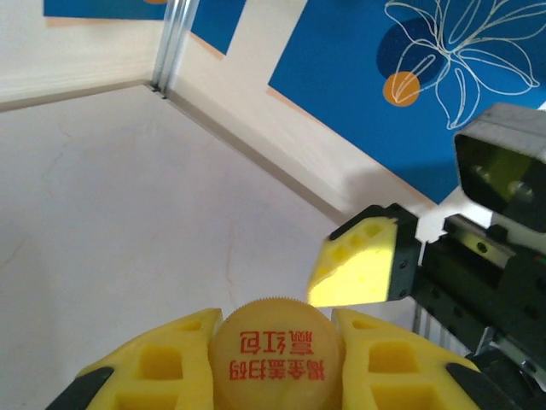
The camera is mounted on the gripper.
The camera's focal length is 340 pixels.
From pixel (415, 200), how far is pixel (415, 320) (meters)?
0.227
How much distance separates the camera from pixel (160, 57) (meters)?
0.740
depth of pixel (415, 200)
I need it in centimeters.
65.6
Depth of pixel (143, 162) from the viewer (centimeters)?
55.2
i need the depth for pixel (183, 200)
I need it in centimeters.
53.3
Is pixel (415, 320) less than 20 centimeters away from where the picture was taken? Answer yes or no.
no
